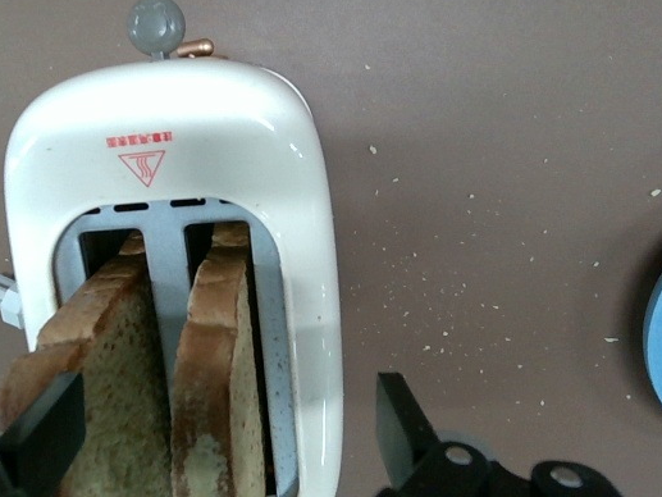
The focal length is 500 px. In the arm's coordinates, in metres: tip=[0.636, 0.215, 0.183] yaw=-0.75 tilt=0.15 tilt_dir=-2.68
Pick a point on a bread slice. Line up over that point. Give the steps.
Bread slice: at (217, 446)
Going straight down, the gripper lands at: (231, 383)
Error right in the picture ~ 0.000 m
Error up in the picture ~ 0.004 m
Picture right, in the arm's axes = (cos(yaw), sin(yaw)) = (cos(-0.75), sin(-0.75)) = (0.732, -0.682)
Picture up, in the arm's axes = (-sin(yaw), cos(yaw)) = (0.682, 0.732)
Move = error right * picture right + error up * picture up = 0.000 * (0.732, -0.682) + 0.004 * (0.682, 0.732) = (0.003, 0.003) m
Target = tip + move = (0.636, 0.215) + (0.003, 0.003) = (0.639, 0.218) m
Distance to move = sqrt(0.003**2 + 0.003**2) = 0.004 m
Lined up to begin with (within 0.02 m)? 0.004 < 0.02, so yes
